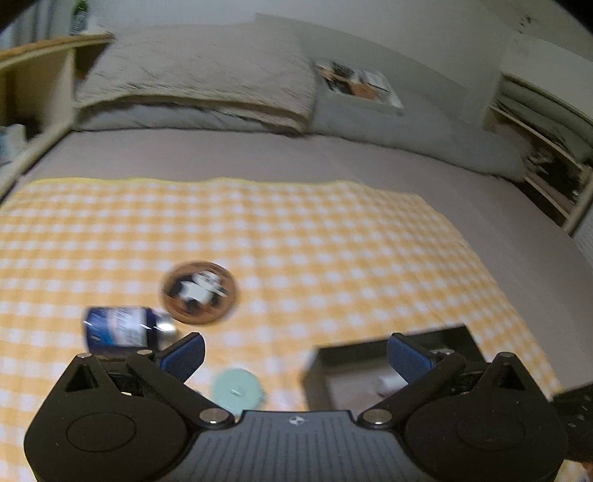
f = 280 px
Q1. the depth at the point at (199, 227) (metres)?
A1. 0.41 metres.

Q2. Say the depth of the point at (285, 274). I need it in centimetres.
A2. 38 centimetres.

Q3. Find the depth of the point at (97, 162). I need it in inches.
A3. 18 inches.

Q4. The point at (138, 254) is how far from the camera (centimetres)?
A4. 34 centimetres.

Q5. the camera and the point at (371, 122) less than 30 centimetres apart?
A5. No.

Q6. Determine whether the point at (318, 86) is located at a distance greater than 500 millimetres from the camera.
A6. Yes.

